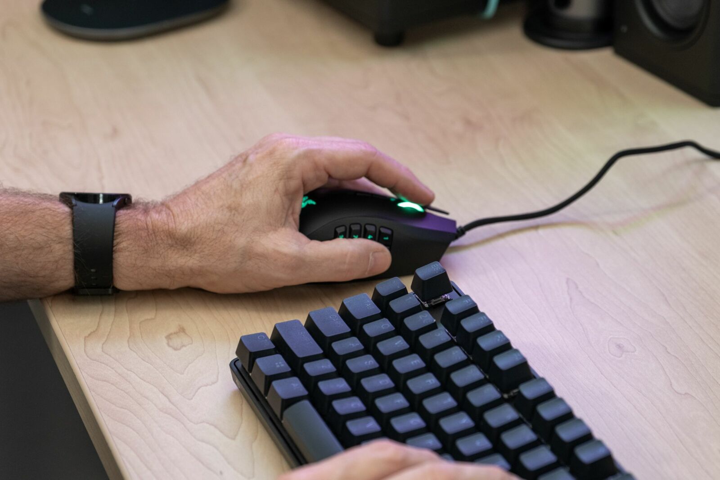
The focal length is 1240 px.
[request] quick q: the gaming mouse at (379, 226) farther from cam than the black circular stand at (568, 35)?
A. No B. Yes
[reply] A
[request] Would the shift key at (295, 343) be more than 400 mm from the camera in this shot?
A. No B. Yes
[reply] B
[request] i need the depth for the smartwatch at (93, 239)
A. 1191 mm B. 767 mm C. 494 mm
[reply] B
